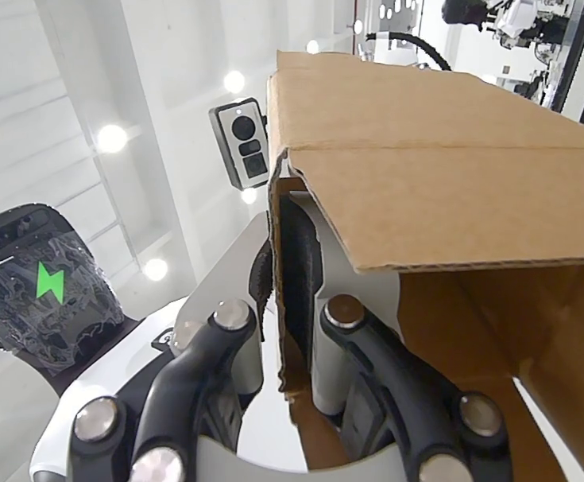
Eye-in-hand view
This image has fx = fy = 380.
[request] Which lies at the greater depth: point x=200, y=17 or point x=71, y=97?
A) point x=200, y=17 B) point x=71, y=97
[reply] A
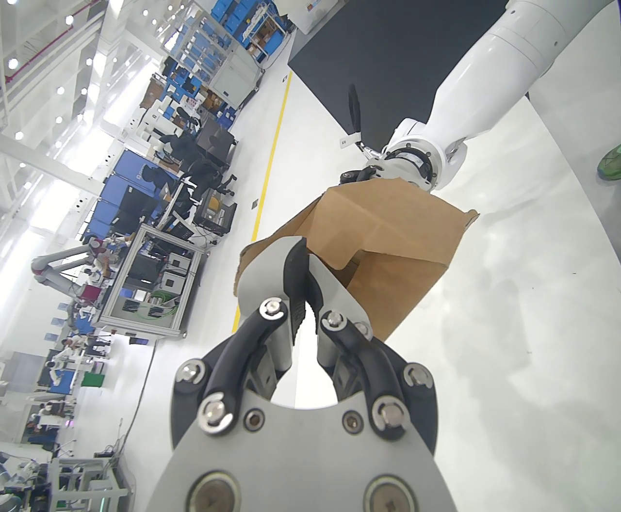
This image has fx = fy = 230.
[request] Which lies at the greater depth: point x=240, y=44 or point x=358, y=159?
A) point x=240, y=44 B) point x=358, y=159
[reply] A
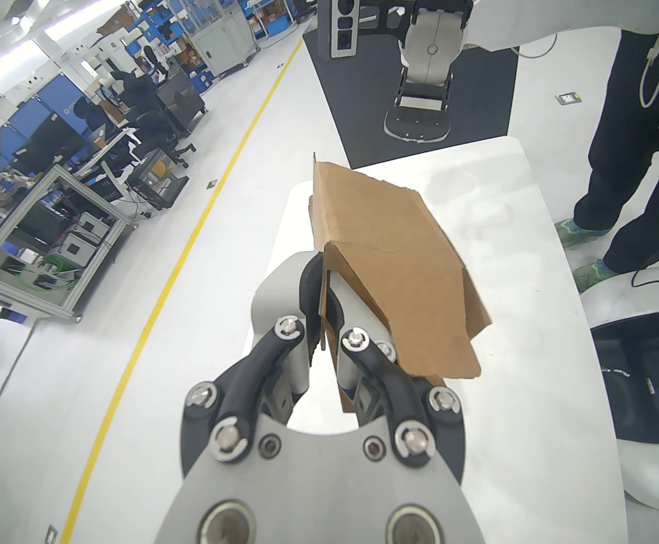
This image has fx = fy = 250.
[request] Which lies at the greater depth: point x=81, y=180 or point x=549, y=193?
A) point x=549, y=193 B) point x=81, y=180
[reply] B
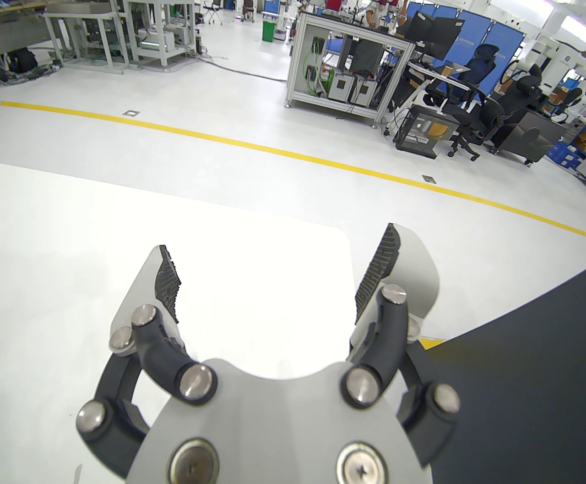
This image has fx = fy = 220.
[request] Which lies at the greater depth: point x=466, y=380 or point x=129, y=281?
A) point x=129, y=281 B) point x=466, y=380
[reply] B
